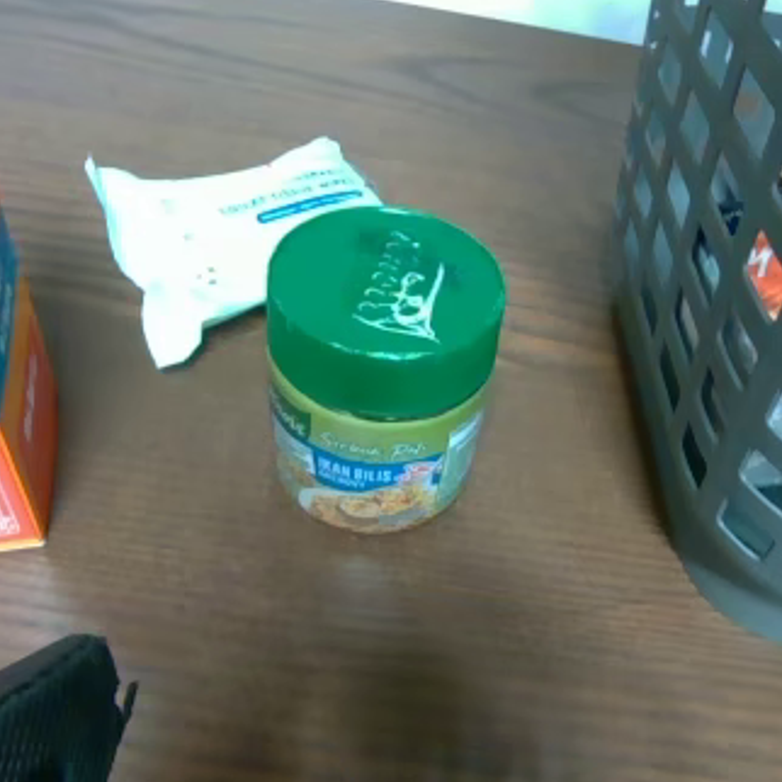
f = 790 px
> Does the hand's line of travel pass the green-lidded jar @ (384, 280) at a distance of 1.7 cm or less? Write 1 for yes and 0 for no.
0
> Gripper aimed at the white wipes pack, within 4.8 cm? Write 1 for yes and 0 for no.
0
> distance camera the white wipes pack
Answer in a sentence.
The white wipes pack appears at a camera distance of 28.8 cm.
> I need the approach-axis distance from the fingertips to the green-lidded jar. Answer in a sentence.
Counting only the direction the gripper points, the green-lidded jar is ahead of the jaw tips by 13.7 cm.
